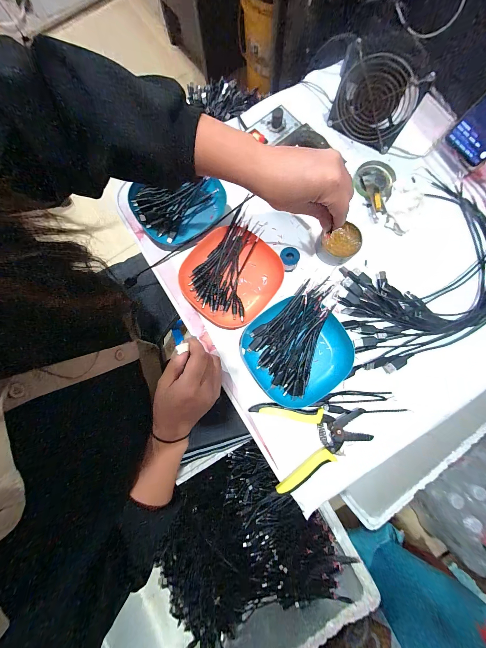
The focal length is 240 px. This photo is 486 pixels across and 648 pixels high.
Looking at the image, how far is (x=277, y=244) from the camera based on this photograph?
1.271 feet

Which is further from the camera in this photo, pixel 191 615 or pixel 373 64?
pixel 191 615

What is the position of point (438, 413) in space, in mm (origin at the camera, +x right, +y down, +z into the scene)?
(280, 128, 338)

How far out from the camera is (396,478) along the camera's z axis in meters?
0.583

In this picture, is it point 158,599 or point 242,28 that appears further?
point 242,28

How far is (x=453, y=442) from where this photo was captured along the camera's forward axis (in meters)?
0.590

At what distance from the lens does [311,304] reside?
33.5 centimetres

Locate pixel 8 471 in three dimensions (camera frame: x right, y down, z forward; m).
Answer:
(-0.134, 0.084, 0.135)

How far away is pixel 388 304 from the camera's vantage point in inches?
13.97

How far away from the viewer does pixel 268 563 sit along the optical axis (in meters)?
0.483

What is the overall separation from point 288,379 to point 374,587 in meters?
0.529

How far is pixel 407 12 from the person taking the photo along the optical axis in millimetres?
395

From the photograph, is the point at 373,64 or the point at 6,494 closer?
the point at 6,494

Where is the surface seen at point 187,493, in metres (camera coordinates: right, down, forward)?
(-0.132, 0.401, 0.558)

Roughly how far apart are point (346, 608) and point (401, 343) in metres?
0.567

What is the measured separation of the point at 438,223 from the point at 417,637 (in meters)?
0.720

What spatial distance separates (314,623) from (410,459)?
1.336ft

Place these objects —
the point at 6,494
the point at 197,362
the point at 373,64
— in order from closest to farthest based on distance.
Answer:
the point at 6,494, the point at 197,362, the point at 373,64

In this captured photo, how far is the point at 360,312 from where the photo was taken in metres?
0.358

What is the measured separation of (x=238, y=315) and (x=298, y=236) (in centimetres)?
16.4

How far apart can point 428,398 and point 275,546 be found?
42.0 centimetres

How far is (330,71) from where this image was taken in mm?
446

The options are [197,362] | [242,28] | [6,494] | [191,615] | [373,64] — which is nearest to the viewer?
[6,494]
